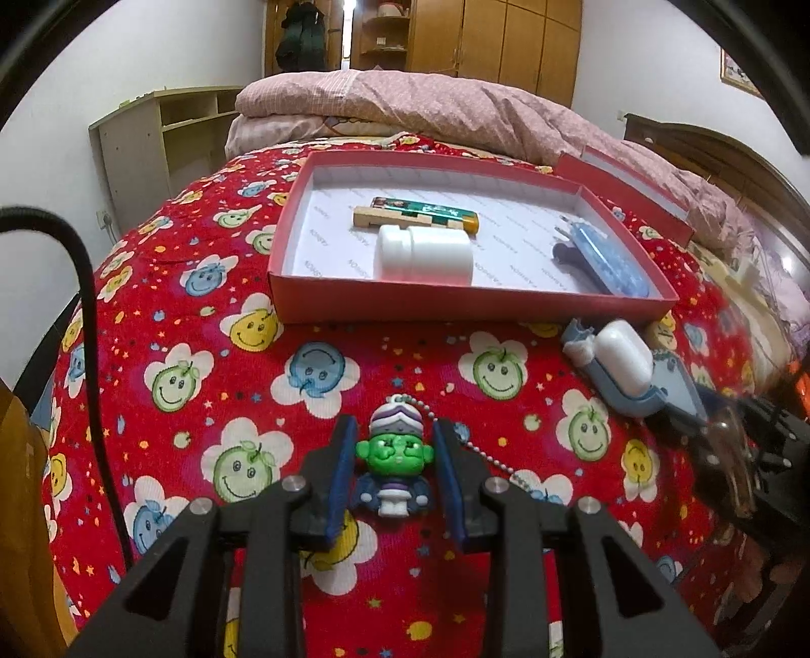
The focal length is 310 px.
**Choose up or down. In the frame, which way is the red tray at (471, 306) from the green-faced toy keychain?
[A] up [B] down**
A

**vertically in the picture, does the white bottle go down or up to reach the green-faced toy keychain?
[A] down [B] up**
A

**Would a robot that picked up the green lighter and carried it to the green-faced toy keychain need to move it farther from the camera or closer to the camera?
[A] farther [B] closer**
B

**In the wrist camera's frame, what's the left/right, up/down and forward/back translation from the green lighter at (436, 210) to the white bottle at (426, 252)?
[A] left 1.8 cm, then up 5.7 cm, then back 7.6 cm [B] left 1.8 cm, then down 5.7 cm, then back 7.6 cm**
B

